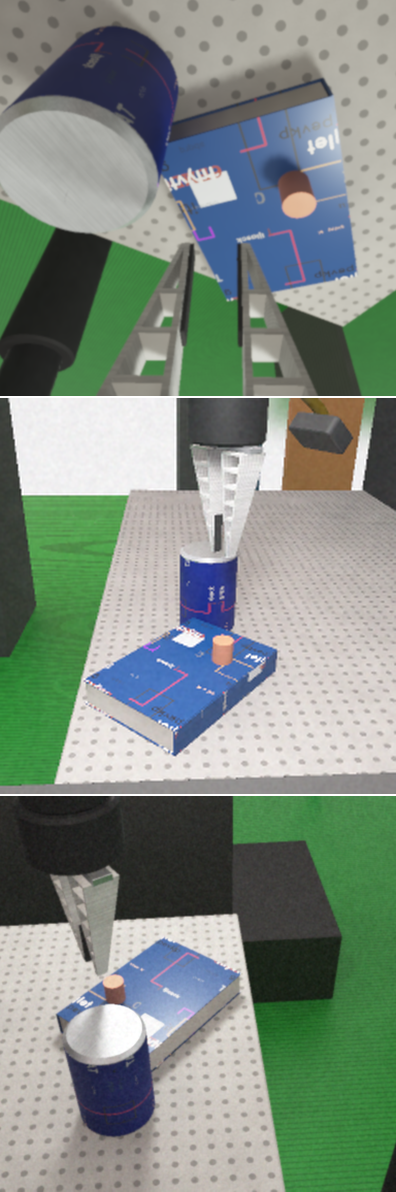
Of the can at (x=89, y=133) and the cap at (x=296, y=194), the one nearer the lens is the can.
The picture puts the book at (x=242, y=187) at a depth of 27 cm.
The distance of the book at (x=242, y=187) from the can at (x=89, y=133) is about 14 cm.
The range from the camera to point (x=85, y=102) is 15 cm.
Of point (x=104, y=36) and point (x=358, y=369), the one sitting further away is point (x=358, y=369).
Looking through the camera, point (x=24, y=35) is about 24 cm away.
